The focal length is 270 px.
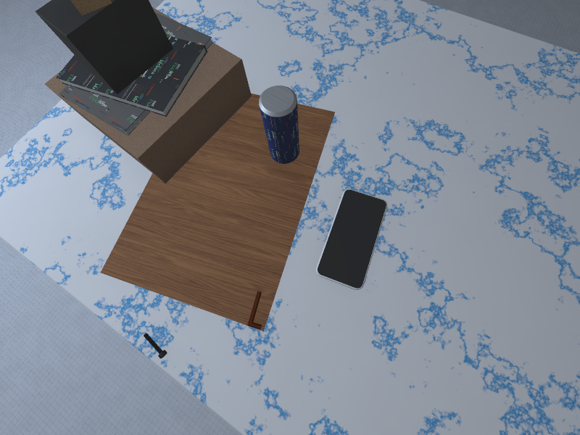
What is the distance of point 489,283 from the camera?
409 millimetres

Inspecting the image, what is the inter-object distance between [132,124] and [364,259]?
41.6 cm

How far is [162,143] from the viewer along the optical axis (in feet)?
1.42

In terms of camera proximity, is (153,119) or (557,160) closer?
(153,119)

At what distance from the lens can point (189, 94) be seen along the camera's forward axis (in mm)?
444

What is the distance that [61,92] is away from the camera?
449mm

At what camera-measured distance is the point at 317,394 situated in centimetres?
37.6

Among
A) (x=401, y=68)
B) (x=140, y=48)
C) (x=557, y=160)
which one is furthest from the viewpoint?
(x=401, y=68)

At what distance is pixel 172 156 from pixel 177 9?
0.43 m

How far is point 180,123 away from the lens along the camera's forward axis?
17.23 inches

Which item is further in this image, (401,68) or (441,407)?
(401,68)

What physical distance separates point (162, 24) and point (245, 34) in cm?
18.4

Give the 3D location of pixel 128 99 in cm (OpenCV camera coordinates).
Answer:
(-24.8, -18.1, 41.9)

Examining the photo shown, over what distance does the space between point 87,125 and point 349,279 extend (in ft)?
1.92

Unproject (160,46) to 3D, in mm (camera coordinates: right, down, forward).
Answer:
(-203, -269, 429)

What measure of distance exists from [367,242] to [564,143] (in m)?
0.40

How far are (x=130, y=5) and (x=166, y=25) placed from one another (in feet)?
0.43

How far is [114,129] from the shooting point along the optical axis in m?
0.43

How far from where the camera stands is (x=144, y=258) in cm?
45.0

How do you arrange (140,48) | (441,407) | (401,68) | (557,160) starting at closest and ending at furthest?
(441,407)
(140,48)
(557,160)
(401,68)

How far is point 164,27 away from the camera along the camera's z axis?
19.04 inches

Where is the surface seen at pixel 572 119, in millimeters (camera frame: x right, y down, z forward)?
(505, -174, 489)

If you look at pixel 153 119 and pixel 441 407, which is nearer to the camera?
pixel 441 407
